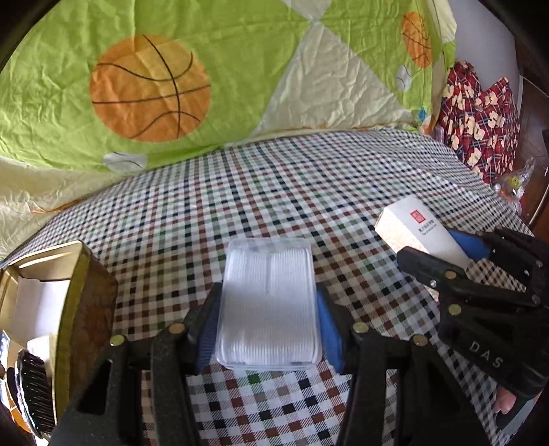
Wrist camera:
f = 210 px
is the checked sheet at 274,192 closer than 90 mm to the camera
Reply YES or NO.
NO
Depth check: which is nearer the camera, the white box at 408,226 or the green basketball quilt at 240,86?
the white box
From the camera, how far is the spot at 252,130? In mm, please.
281 mm
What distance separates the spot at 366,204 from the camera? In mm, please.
201 mm
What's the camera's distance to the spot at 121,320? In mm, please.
124 mm
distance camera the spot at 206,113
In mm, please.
231 mm
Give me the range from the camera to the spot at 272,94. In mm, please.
247 mm
